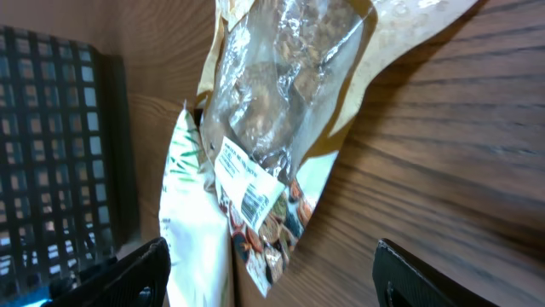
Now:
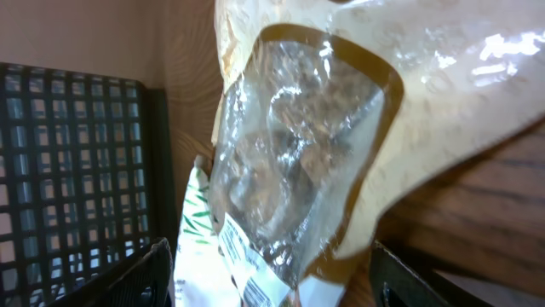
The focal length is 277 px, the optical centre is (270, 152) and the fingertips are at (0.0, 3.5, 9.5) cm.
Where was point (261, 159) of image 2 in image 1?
[259, 86]
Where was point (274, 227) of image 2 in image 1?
[273, 135]
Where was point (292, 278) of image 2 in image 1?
[286, 177]
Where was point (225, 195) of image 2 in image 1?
[223, 123]
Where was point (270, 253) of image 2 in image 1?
[266, 162]
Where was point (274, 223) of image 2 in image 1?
[273, 133]
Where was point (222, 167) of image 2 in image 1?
[222, 97]
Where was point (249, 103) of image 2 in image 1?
[253, 38]
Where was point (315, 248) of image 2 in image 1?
[311, 137]
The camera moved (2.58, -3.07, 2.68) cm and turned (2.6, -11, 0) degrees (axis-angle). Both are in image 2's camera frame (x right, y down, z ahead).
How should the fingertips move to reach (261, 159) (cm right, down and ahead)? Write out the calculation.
Same point in image 1: (259, 86)
Lens distortion: small
Without the rotation = (259, 86) rotated by (-2.6, 11, 0) degrees = (312, 99)
Parallax in y = 99 - 159 = -60 px
Pixels from centre = 99 - 152 = -53 px
Depth = (focal length * move down - pixels from centre * move ahead) / parallax = (277 * (-3.07) - (-53) * 2.68) / (-60) = (-850.39 - (-142.04)) / (-60) = -708.35 / (-60) = 11.8 cm
Right of the camera = (x - centre x) * depth / focal length = (261 - 270) * 11.8 / 277 = -0.4 cm
Down from the camera = (y - centre y) * depth / focal length = (159 - 152) * 11.8 / 277 = 0.3 cm
Offset = (right, down, depth) - fingertips = (-0.4, 0.3, 11.8) - (0.0, 3.5, 9.5) = (-0.4, -3.2, 2.3) cm
Would closing now pinch that exact spot? no
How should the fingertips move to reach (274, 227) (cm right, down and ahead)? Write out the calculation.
Same point in image 1: (273, 135)
Lens distortion: small
Without the rotation = (273, 135) rotated by (-2.6, 11, 0) degrees = (327, 147)
Parallax in y = 147 - 227 = -80 px
Pixels from centre = 147 - 152 = -5 px
Depth = (focal length * move down - pixels from centre * move ahead) / parallax = (277 * (-3.07) - (-5) * 2.68) / (-80) = (-850.39 - (-13.4)) / (-80) = -836.99 / (-80) = 10.5 cm
Right of the camera = (x - centre x) * depth / focal length = (274 - 270) * 10.5 / 277 = 0.2 cm
Down from the camera = (y - centre y) * depth / focal length = (227 - 152) * 10.5 / 277 = 2.8 cm
Offset = (right, down, depth) - fingertips = (0.2, 2.8, 10.5) - (0.0, 3.5, 9.5) = (0.2, -0.7, 1.0) cm
Would closing now pinch that exact spot? maybe
